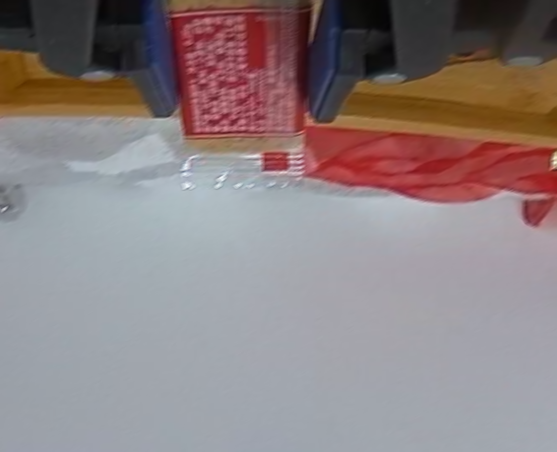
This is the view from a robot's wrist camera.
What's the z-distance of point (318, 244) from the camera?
~20.8 inches
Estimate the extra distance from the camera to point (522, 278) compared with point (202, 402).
~3.3 inches
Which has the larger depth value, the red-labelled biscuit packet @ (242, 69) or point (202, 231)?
Point (202, 231)
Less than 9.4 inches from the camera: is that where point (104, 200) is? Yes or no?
No
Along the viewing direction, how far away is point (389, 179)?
~17.6 inches
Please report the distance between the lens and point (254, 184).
~20.1 inches
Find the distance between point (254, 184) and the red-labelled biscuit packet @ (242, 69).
~14.9 inches
